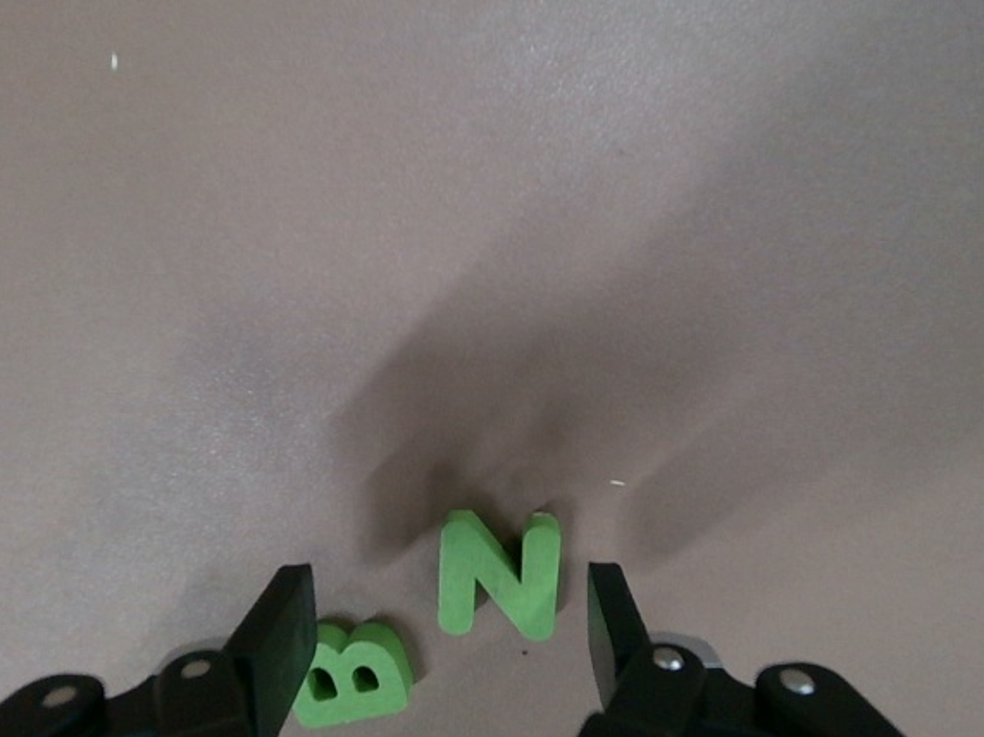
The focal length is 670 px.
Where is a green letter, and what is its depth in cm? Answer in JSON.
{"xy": [473, 558], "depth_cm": 16.5}
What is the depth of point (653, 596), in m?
0.173
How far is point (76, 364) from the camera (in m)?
0.168
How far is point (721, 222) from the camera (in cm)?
15.3
